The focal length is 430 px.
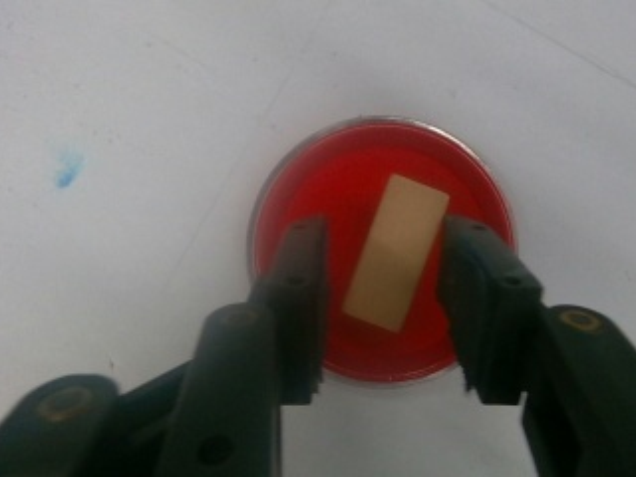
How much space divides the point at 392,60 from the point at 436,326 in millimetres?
87

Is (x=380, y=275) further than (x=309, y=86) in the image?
No

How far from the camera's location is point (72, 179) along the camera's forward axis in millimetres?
145

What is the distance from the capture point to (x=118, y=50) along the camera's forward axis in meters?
0.145

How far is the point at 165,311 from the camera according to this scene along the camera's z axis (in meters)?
0.143

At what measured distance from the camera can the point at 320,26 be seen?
0.143 m

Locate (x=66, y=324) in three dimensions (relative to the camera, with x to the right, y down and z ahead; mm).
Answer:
(-80, 28, 144)

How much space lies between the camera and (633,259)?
13.7cm

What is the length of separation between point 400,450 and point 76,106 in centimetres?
15.4

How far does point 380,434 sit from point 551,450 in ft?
0.278

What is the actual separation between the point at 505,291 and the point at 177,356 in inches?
4.29

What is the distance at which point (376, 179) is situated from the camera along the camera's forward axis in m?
0.129

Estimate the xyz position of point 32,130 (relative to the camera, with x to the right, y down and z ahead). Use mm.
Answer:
(-92, -35, 146)

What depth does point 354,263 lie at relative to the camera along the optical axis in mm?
129

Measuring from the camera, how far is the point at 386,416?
139 mm

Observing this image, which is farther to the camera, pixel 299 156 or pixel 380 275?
pixel 299 156

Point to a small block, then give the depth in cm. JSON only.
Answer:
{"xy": [396, 251], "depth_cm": 9.7}
